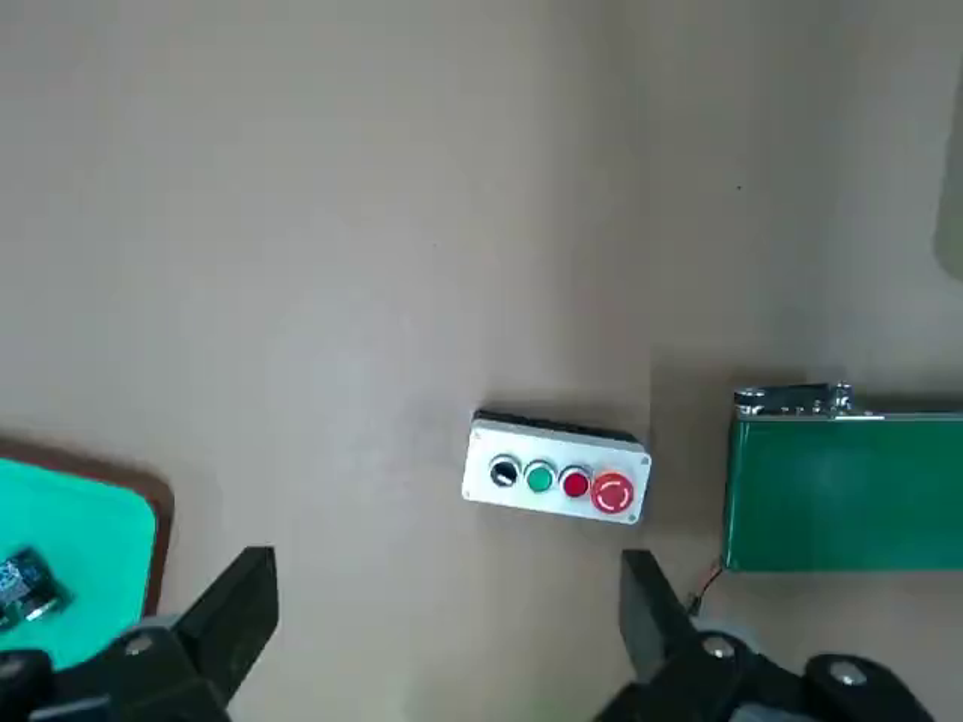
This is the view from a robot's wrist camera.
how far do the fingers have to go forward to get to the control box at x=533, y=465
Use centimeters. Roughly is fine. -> 37 centimeters
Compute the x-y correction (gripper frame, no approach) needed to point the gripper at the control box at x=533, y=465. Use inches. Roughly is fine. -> right 2 inches; down 3 inches
